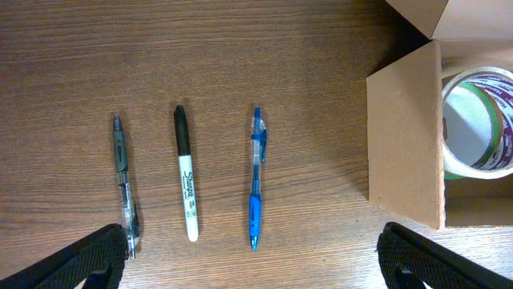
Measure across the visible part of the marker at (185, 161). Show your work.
Actual span: about 13.7 cm
Edges: (179, 105), (194, 241)
Span in pixels = sqrt((194 - 179)^2 + (241 - 105)^2) = 137 px
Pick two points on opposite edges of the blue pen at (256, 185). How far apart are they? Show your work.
Actual span: about 14.2 cm
Edges: (255, 250), (259, 110)
Span in pixels = sqrt((259 - 255)^2 + (250 - 110)^2) = 140 px
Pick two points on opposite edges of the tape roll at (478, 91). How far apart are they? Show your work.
Actual span: about 8.8 cm
Edges: (477, 67), (477, 177)
Span in pixels = 177 - 67 = 110 px
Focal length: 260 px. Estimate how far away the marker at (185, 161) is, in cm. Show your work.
Depth = focal length * actual span / span in pixels = 260 * 13.7 / 137 = 26.0 cm
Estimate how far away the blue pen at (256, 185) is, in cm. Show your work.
Depth = focal length * actual span / span in pixels = 260 * 14.2 / 140 = 26.4 cm
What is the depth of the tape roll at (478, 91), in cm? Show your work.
Depth = focal length * actual span / span in pixels = 260 * 8.8 / 110 = 20.8 cm
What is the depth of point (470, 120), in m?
0.246
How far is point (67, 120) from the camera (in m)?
0.263
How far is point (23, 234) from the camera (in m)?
0.259
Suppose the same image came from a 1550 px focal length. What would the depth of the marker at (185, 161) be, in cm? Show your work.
Depth = focal length * actual span / span in pixels = 1550 * 13.7 / 137 = 155.0 cm
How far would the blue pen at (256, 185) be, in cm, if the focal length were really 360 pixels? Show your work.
Depth = focal length * actual span / span in pixels = 360 * 14.2 / 140 = 36.5 cm
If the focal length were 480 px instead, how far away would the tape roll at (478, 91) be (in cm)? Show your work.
Depth = focal length * actual span / span in pixels = 480 * 8.8 / 110 = 38.4 cm
